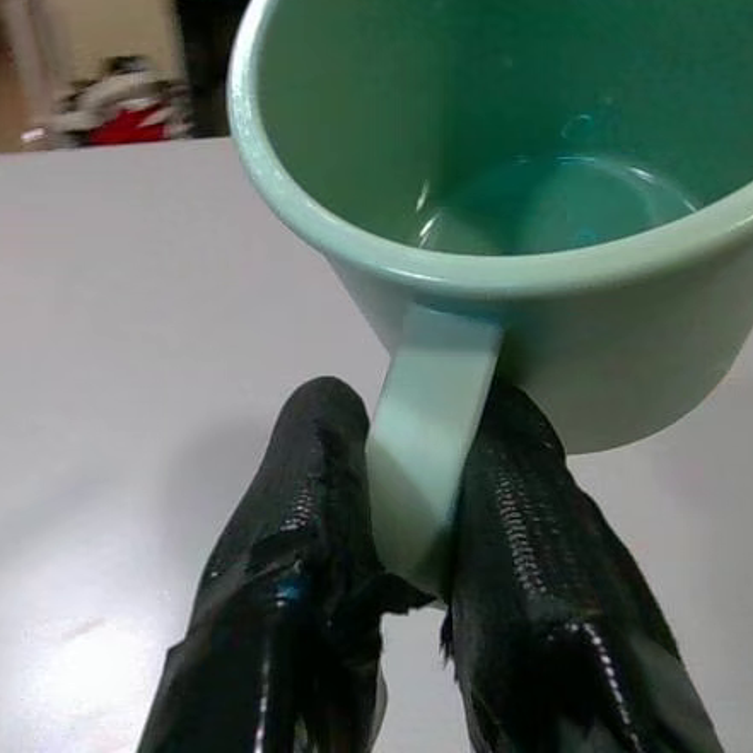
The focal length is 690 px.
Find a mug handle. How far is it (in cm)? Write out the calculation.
Position in the image: (420, 448)
Edge pixels: (369, 435), (466, 459)
Size in pixels = sqrt((466 - 369)^2 + (459 - 435)^2) = 100 px
Actual size ≈ 1.1 cm
Depth = focal length * actual size / size in pixels = 690 * 1.1 / 100 = 7.6 cm
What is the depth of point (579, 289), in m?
0.071
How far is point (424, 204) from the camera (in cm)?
17.1
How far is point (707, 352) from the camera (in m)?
0.097
